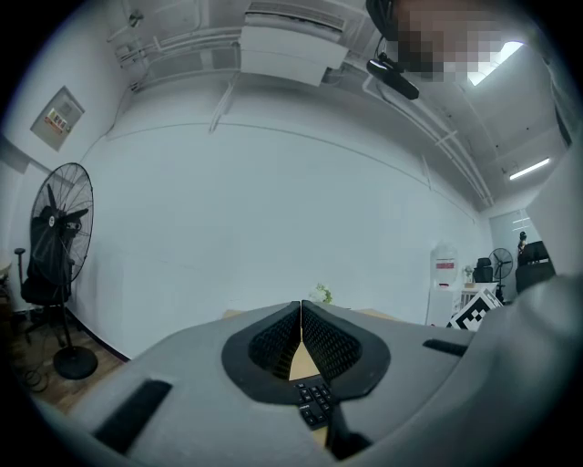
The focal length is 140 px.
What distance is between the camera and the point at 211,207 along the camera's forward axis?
31.05 inches

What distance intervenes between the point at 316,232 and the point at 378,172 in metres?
0.92

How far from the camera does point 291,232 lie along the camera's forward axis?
2.850ft

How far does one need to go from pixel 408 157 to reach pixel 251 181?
78.56 inches

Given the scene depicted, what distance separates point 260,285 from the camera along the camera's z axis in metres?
0.77

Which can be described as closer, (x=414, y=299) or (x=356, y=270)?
(x=356, y=270)

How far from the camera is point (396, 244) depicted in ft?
3.43

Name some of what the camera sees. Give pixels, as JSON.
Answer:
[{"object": "floor fan", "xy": [55, 238]}]

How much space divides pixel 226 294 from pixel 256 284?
0.617ft

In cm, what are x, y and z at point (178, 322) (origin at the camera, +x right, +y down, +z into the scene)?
(-71.5, 55.3, 60.9)

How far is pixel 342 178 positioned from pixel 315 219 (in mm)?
447

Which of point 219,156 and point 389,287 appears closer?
point 219,156

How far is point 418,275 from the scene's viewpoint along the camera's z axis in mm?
1058

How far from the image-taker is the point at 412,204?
47.23 inches

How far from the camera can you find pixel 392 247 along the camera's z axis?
1028 mm

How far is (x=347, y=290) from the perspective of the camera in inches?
34.36

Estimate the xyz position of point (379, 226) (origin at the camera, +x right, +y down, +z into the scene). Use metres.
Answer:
(0.705, -0.052, 1.032)

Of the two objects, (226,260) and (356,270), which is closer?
(226,260)
